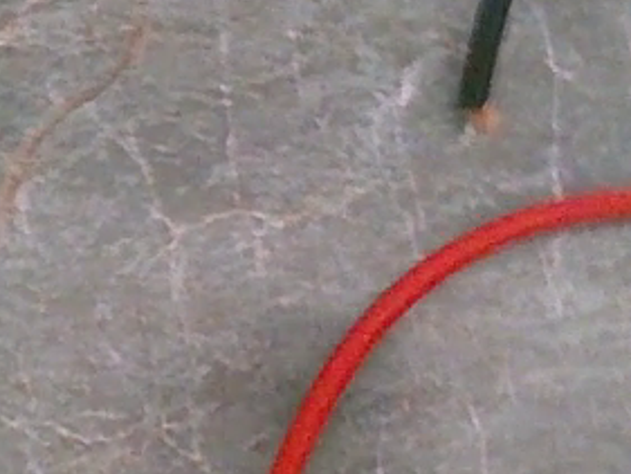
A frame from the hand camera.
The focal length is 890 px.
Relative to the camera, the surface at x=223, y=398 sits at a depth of 95 millimetres.
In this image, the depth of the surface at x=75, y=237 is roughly 98 millimetres.
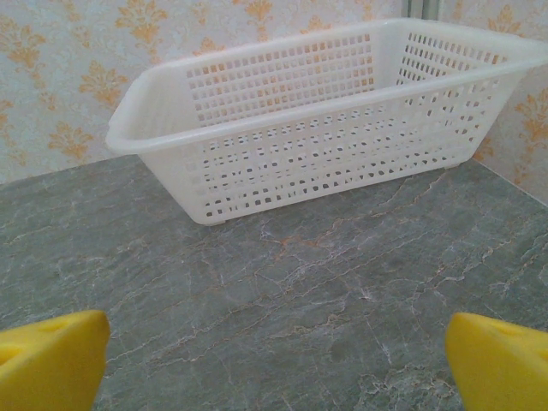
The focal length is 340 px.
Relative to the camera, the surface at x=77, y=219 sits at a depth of 354 millimetres.
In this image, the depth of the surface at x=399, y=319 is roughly 205 millimetres.
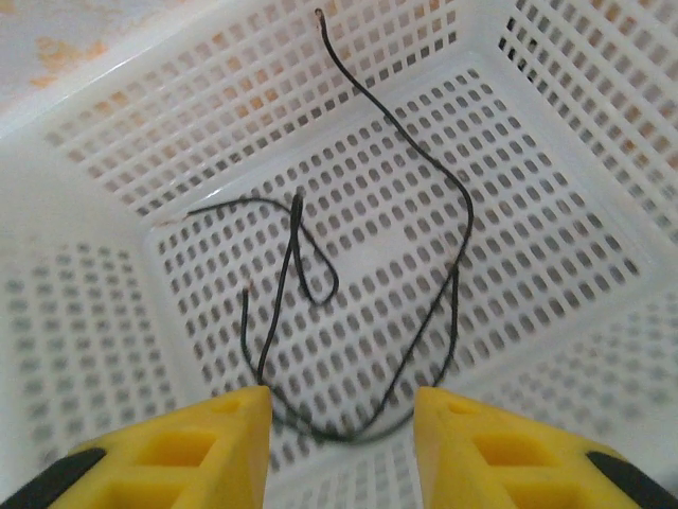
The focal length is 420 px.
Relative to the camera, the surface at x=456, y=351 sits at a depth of 231 millimetres.
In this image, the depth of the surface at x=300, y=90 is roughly 265 millimetres.
